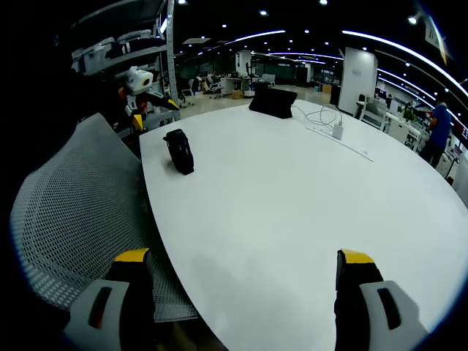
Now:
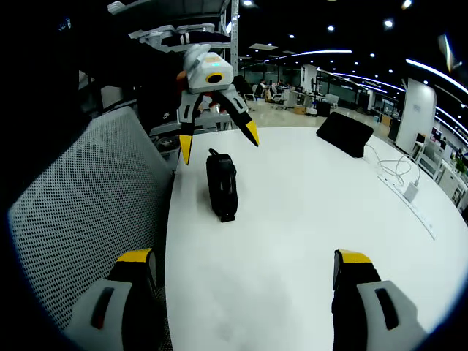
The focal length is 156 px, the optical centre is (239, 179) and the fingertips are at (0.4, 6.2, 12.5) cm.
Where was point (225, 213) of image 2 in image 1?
[186, 169]
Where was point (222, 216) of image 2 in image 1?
[184, 172]
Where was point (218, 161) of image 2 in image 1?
[174, 133]
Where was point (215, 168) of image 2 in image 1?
[173, 137]
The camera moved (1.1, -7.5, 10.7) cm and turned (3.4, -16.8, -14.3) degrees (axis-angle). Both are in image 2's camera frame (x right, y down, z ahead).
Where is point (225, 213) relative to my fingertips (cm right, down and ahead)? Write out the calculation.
In image 1: (186, 169)
Lens distortion: too large to triangulate
Depth: about 24.5 cm
Right of the camera: about -2.2 cm
Down from the camera: about 5.5 cm
Offset = (right, down, depth) - fingertips = (-2.2, 5.5, 24.5) - (0.4, 6.2, 12.5) = (-2.6, -0.7, 12.0) cm
If I closed now, would that point be between the fingertips? no
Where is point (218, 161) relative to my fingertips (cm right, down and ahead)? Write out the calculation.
In image 1: (174, 133)
Lens distortion: too large to triangulate
Depth: about 24.1 cm
Right of the camera: about -3.4 cm
Down from the camera: about -2.9 cm
Offset = (right, down, depth) - fingertips = (-3.4, -2.9, 24.1) - (0.4, 6.2, 12.5) = (-3.8, -9.1, 11.6) cm
If I closed now, would that point be between the fingertips? no
